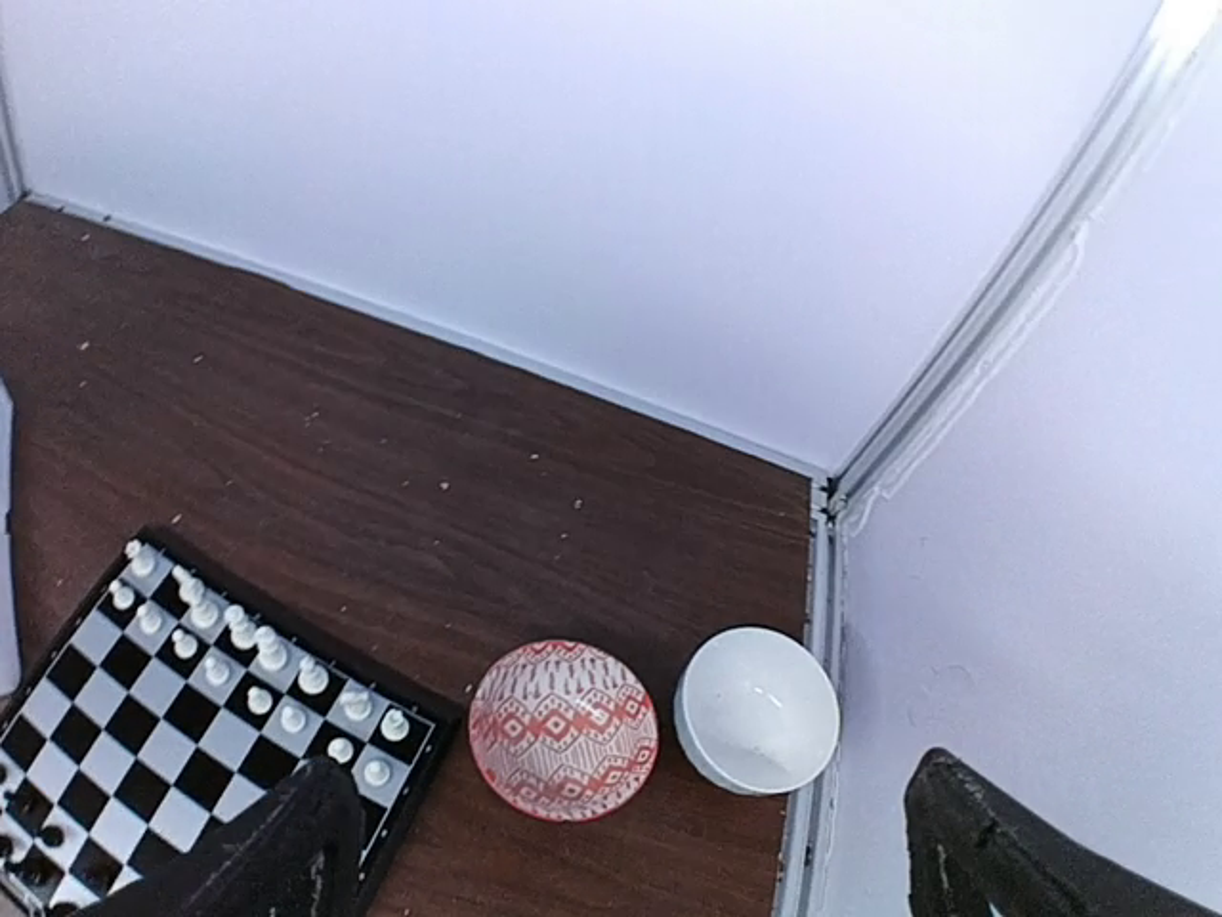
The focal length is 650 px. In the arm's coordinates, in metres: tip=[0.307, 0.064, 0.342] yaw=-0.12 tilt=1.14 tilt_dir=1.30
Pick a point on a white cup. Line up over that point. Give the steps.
White cup: at (757, 711)
Where the gripper would land: (472, 879)
Gap right in the picture ~ 0.189 m
Gap up in the picture ~ 0.120 m
Picture right, in the arm's axes = (cos(yaw), sin(yaw)) = (cos(-0.12), sin(-0.12)) = (0.993, -0.120)
Picture up, in the arm's axes = (-sin(yaw), cos(yaw)) = (0.120, 0.993)
Move = gap right * picture right + gap up * picture up = 0.189 * (0.993, -0.120) + 0.120 * (0.120, 0.993) = (0.202, 0.096) m
New position = tip + move = (0.307, 0.064) + (0.202, 0.096) = (0.509, 0.160) m
Length of the move = sqrt(0.202**2 + 0.096**2) = 0.224 m
Lined up before moving (within 0.02 m)? 0.224 >= 0.02, so no
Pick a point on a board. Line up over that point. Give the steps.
Board: at (128, 755)
Where the gripper would land: (472, 879)
Gap right in the picture ~ -0.233 m
Gap up in the picture ~ 0.032 m
Picture right, in the arm's axes = (cos(yaw), sin(yaw)) = (cos(-0.12), sin(-0.12)) = (0.993, -0.120)
Picture up, in the arm's axes = (-sin(yaw), cos(yaw)) = (0.120, 0.993)
Move = gap right * picture right + gap up * picture up = -0.233 * (0.993, -0.120) + 0.032 * (0.120, 0.993) = (-0.228, 0.060) m
New position = tip + move = (0.307, 0.064) + (-0.228, 0.060) = (0.079, 0.124) m
Length of the move = sqrt((-0.228)**2 + 0.060**2) = 0.236 m
Lined up before moving (within 0.02 m)? 0.236 >= 0.02, so no
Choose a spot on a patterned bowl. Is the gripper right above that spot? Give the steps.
Patterned bowl: at (562, 725)
Where the gripper would land: (472, 879)
Gap right in the picture ~ 0.052 m
Gap up in the picture ~ 0.109 m
Picture right, in the arm's axes = (cos(yaw), sin(yaw)) = (cos(-0.12), sin(-0.12)) = (0.993, -0.120)
Picture up, in the arm's axes = (-sin(yaw), cos(yaw)) = (0.120, 0.993)
Move = gap right * picture right + gap up * picture up = 0.052 * (0.993, -0.120) + 0.109 * (0.120, 0.993) = (0.065, 0.102) m
New position = tip + move = (0.307, 0.064) + (0.065, 0.102) = (0.372, 0.166) m
Length of the move = sqrt(0.065**2 + 0.102**2) = 0.121 m
Lined up (within 0.02 m)? 0.121 >= 0.02, so no
